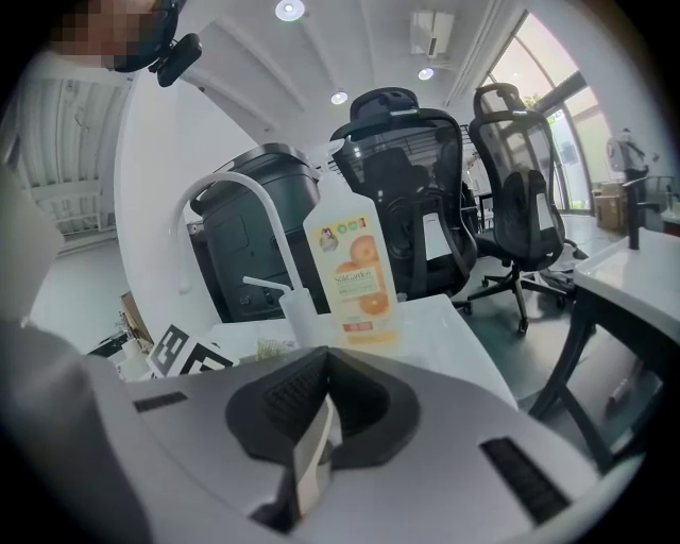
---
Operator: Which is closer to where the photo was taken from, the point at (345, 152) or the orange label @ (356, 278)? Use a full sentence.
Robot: Of the point at (345, 152) and the orange label @ (356, 278), the shallower in depth is the orange label @ (356, 278).
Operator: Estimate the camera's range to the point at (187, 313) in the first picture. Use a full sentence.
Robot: The image puts the point at (187, 313) in the first picture at a depth of 43.3 centimetres.
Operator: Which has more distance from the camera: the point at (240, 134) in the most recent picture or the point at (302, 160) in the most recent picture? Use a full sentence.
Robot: Of the point at (302, 160) in the most recent picture and the point at (240, 134) in the most recent picture, the one sitting further away is the point at (240, 134) in the most recent picture.
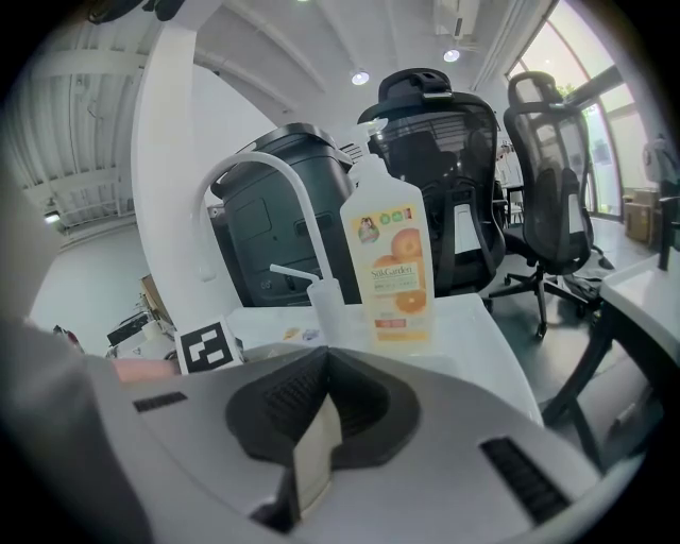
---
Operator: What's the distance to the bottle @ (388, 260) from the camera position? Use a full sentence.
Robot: From the look of it, the bottle @ (388, 260) is 17.9 centimetres from the camera.
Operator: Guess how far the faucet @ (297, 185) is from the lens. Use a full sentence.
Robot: Seen from the camera, the faucet @ (297, 185) lies at a depth of 21.0 centimetres.
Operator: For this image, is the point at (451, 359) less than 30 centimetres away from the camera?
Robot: Yes.
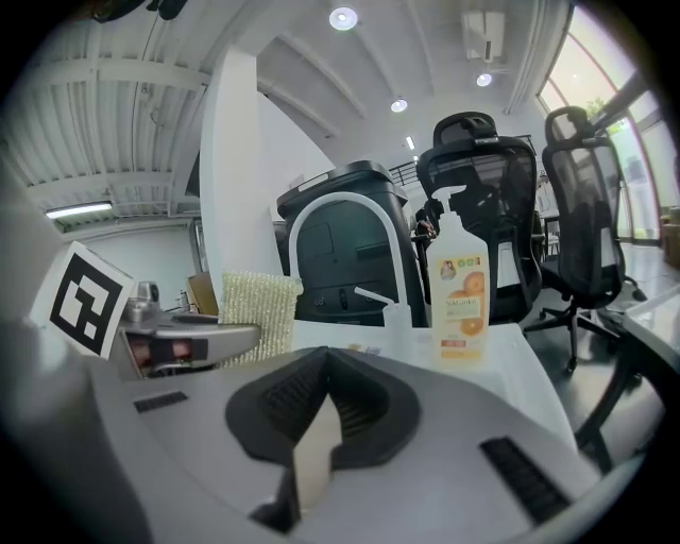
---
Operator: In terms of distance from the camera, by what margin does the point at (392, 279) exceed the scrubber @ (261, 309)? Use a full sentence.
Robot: The additional distance from the camera to the point at (392, 279), beyond the scrubber @ (261, 309), is 37.9 centimetres.
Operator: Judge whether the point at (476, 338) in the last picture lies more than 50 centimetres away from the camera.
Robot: No.
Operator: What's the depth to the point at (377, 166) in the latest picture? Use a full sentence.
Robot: The image puts the point at (377, 166) in the latest picture at a depth of 50.5 centimetres.
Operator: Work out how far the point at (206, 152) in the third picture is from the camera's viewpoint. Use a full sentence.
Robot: Along the camera's viewing axis, the point at (206, 152) in the third picture is 46.7 centimetres out.
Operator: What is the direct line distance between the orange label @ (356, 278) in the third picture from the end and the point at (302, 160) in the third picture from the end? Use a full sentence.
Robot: Measured in 3D, the distance from the orange label @ (356, 278) in the third picture from the end to the point at (302, 160) in the third picture from the end is 53.4 centimetres.
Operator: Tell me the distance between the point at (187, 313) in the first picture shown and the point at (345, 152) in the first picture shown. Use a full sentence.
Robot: The estimated distance from the point at (345, 152) in the first picture shown to the point at (187, 313) in the first picture shown is 77.6 centimetres.
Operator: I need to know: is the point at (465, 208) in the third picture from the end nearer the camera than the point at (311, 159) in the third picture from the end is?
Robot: No.
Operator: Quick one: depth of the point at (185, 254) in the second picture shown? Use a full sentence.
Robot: The point at (185, 254) in the second picture shown sits 42.0 centimetres from the camera.
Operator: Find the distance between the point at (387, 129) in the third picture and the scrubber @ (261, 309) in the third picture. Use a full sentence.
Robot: Measured in 3D, the distance from the point at (387, 129) in the third picture to the scrubber @ (261, 309) in the third picture is 622.6 centimetres.
